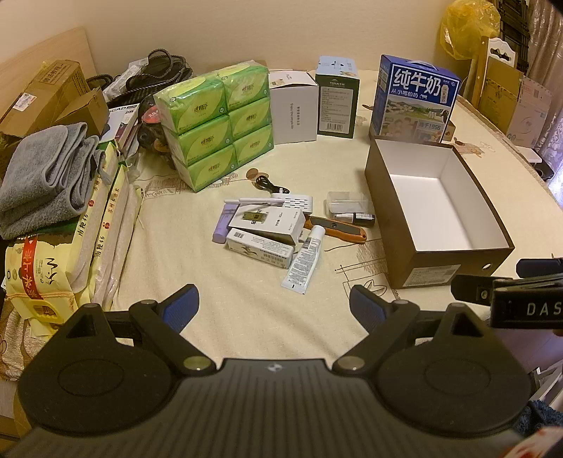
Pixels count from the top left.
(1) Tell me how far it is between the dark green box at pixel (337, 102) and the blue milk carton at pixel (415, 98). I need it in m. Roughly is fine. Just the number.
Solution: 0.23
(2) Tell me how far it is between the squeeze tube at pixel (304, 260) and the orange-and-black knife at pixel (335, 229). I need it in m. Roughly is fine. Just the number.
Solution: 0.09
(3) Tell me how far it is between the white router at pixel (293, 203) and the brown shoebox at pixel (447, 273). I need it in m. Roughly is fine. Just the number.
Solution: 0.33
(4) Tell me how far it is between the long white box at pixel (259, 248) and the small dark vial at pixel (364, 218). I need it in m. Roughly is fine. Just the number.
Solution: 0.23
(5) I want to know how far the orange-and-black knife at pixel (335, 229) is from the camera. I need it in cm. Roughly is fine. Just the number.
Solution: 52
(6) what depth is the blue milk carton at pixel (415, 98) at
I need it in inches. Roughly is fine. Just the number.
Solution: 23
